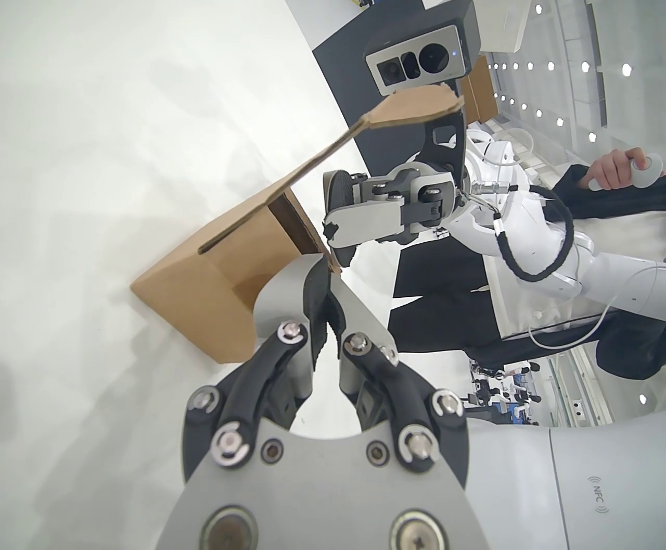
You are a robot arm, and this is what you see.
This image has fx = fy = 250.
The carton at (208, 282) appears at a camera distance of 12.6 cm.
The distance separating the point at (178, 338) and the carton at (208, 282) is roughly 6.5 cm.
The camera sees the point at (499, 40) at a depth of 77.5 cm.
